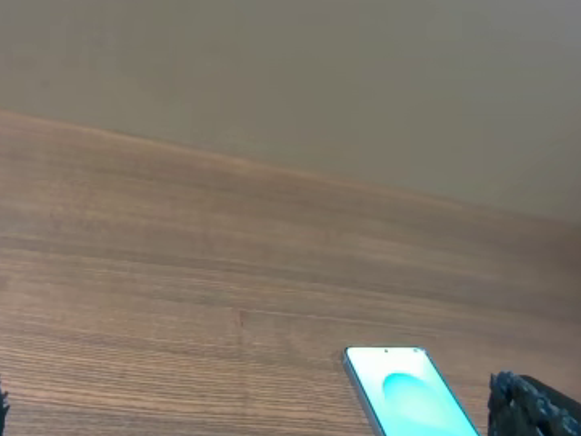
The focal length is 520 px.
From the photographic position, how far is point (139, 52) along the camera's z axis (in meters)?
0.546

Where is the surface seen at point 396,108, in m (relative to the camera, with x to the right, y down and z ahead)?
(0.126, -0.131, 0.633)

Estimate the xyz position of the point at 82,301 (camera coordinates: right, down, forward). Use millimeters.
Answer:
(-144, 58, 351)

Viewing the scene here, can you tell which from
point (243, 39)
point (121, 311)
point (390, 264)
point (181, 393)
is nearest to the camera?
point (181, 393)

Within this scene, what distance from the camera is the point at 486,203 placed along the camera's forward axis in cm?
72.9

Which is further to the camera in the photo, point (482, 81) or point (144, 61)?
point (482, 81)

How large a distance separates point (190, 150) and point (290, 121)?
123mm

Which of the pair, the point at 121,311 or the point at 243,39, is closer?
the point at 121,311

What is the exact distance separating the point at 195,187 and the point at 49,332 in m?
0.248

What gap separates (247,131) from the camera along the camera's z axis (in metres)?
0.614

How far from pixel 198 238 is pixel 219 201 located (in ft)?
0.255

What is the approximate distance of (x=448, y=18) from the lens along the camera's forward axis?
1.923ft

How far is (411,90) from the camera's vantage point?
624 millimetres

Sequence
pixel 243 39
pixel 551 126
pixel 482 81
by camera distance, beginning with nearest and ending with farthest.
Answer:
pixel 243 39 < pixel 482 81 < pixel 551 126

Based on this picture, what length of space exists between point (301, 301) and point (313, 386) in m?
0.089

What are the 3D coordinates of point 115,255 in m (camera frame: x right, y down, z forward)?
(-0.139, 0.029, 0.405)

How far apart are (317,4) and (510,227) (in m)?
0.377

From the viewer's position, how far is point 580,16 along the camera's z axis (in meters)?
0.611

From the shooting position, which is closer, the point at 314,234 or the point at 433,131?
the point at 314,234

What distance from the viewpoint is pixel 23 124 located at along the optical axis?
544 millimetres

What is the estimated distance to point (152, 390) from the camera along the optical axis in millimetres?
306

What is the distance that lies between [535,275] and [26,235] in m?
0.517

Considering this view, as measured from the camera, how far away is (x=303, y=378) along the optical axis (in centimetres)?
35.3
